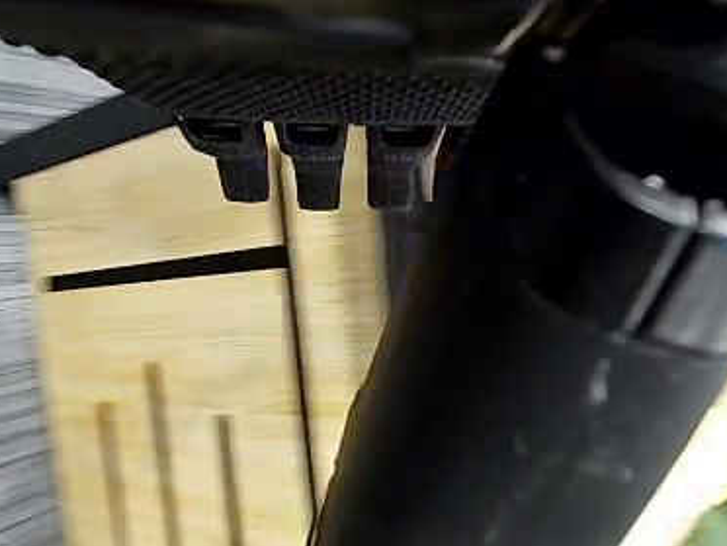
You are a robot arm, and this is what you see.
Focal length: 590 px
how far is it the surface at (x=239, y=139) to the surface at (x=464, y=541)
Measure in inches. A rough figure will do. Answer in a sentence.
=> Taking depth into account, the surface at (x=239, y=139) and the surface at (x=464, y=541) are 3 inches apart.
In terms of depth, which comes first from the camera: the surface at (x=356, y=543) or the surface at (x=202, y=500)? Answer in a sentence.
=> In the comparison between the surface at (x=356, y=543) and the surface at (x=202, y=500), the closer to the camera is the surface at (x=356, y=543).
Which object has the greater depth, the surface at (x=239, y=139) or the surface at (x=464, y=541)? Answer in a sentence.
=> Of the surface at (x=239, y=139) and the surface at (x=464, y=541), the more distant from the viewpoint is the surface at (x=239, y=139).
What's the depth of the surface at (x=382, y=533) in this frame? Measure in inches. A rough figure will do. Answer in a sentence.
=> From where the picture was taken, the surface at (x=382, y=533) is about 3 inches away.
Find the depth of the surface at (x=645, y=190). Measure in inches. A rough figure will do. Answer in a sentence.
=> The z-distance from the camera to the surface at (x=645, y=190) is 2 inches.
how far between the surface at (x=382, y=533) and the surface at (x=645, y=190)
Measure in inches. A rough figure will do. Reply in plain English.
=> Straight-line distance, the surface at (x=382, y=533) to the surface at (x=645, y=190): 2 inches.
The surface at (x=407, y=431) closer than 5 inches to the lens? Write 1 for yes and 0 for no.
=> 1
